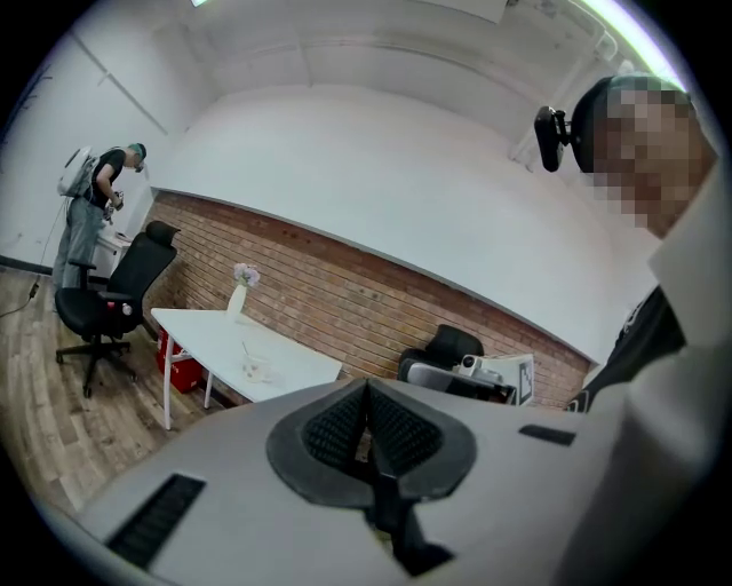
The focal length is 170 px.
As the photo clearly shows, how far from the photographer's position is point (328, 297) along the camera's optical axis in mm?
1046

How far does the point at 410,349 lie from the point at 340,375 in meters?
0.452

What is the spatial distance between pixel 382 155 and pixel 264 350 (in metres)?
1.396

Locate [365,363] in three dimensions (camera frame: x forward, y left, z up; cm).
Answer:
(100.2, 0.4, -43.0)

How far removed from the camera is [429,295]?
1.048 m

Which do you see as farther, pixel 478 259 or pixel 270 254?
pixel 270 254

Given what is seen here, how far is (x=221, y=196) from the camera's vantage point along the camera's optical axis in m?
0.986

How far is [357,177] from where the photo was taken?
99.1 cm

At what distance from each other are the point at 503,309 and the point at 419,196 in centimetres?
91.0

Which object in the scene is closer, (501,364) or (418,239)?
(501,364)

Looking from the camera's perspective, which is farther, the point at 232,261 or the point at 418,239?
the point at 232,261

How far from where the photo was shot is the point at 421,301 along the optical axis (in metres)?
1.044

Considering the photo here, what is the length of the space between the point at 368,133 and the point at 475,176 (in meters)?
0.864

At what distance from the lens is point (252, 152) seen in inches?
40.50

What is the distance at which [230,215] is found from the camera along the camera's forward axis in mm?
1115

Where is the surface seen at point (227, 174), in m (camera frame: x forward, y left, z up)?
(1.009, 1.127, 0.959)

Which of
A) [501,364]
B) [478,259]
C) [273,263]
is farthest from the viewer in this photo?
[273,263]

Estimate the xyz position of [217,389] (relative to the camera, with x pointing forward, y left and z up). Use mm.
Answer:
(953, 1109, -729)

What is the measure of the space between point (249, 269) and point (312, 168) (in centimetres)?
78.7

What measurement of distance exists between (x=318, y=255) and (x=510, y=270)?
1.265 m

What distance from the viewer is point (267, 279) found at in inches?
41.62

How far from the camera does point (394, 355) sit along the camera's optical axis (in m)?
1.008

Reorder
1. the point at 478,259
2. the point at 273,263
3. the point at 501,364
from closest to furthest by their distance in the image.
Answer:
1. the point at 501,364
2. the point at 478,259
3. the point at 273,263
